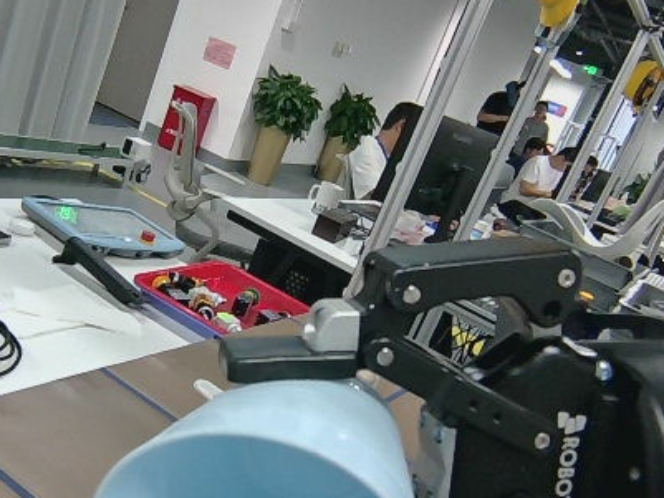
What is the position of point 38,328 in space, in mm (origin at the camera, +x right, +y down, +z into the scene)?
(-429, 116, 1089)

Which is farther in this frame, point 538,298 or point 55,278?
point 55,278

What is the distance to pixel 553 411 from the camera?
0.24 m

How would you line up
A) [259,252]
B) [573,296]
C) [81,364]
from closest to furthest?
[573,296] → [81,364] → [259,252]

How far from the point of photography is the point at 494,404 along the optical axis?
0.754 feet

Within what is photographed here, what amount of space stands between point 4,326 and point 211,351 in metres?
0.29

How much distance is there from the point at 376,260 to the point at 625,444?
0.10 meters

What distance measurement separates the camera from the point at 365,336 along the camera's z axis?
223 millimetres

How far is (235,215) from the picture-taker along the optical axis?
233.9 cm

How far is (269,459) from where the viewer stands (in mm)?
237

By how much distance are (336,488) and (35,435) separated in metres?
0.57

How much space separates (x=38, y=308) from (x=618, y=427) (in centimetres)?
105.7

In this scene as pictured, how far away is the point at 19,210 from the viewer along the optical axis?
1.50m

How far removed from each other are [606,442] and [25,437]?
24.18 inches

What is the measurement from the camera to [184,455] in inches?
8.83

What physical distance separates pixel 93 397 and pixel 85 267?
549mm

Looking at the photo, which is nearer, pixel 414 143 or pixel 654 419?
pixel 654 419

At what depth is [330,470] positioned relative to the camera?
0.747 ft

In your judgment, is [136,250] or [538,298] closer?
[538,298]

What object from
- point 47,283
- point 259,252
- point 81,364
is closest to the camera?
point 81,364

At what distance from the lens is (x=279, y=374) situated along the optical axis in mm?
211

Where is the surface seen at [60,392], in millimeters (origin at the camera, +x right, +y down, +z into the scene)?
(-296, 157, 811)

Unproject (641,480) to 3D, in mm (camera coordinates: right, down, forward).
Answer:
(91, 68, 233)
